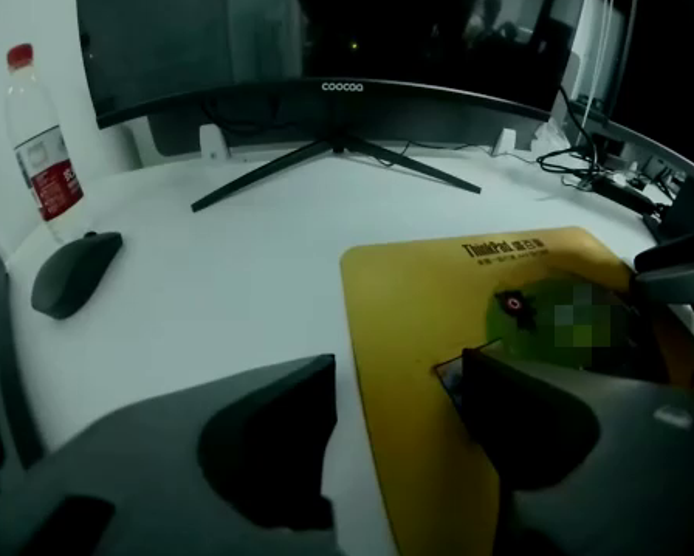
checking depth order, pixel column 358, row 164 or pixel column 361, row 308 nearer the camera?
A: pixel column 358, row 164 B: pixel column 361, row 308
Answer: B
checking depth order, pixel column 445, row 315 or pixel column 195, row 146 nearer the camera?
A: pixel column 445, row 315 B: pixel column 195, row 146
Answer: A
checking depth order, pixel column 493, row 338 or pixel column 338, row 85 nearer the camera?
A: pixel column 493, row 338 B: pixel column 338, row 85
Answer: A
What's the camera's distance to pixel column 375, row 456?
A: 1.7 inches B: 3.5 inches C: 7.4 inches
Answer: B
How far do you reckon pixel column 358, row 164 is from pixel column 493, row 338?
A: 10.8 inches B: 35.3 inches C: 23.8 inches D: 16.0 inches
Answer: A
